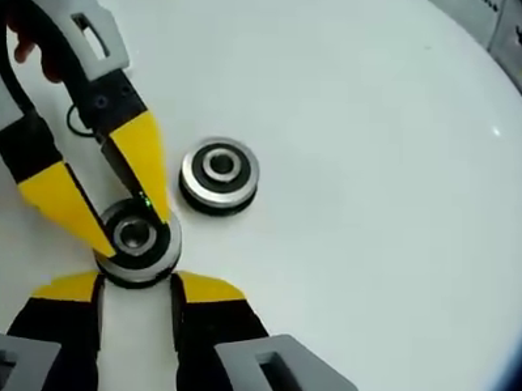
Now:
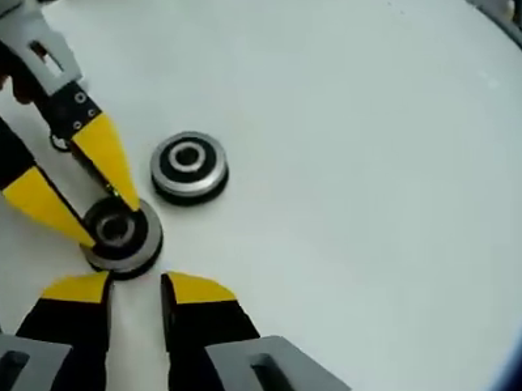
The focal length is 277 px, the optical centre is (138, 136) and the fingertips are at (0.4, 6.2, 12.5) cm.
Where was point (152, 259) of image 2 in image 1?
[169, 268]
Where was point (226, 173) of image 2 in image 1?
[256, 187]
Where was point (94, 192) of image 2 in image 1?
[113, 189]
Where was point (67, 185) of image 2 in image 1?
[86, 178]
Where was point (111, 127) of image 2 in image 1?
[155, 128]
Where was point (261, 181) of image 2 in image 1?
[287, 198]
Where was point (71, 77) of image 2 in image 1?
[117, 64]
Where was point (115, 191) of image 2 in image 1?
[147, 200]
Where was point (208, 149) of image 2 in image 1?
[243, 161]
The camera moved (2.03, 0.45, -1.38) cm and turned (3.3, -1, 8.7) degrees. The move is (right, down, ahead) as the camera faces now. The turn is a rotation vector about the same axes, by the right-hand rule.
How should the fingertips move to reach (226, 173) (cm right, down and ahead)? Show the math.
In image 1: (256, 187)
Lens distortion: too large to triangulate
Depth by eye ~ 15.0 cm
Right of the camera ~ 5.0 cm
Down from the camera ~ 2.1 cm
Offset = (right, down, depth) - fingertips = (5.0, 2.1, 15.0) - (0.4, 6.2, 12.5) = (4.6, -4.1, 2.5) cm
Between the fingers? no
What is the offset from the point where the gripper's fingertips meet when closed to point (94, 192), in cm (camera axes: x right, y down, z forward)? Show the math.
In image 1: (113, 189)
Lens distortion: small
Without the rotation = (113, 189) rotated by (-3.3, 1, -8.7) degrees = (127, 208)
Parallax in x = 127 - 94 = 33 px
Pixels from centre = 127 - 138 = -11 px
Depth = (focal length * move right - pixels from centre * move ahead) / parallax = (277 * 2.03 - (-11) * (-1.38)) / 33 = (562.31 - 15.18) / 33 = 547.13 / 33 = 16.6 cm
Right of the camera ~ -2.7 cm
Down from the camera ~ 3.5 cm
Offset = (right, down, depth) - fingertips = (-2.7, 3.5, 16.6) - (0.4, 6.2, 12.5) = (-3.1, -2.7, 4.1) cm
Between the fingers? no
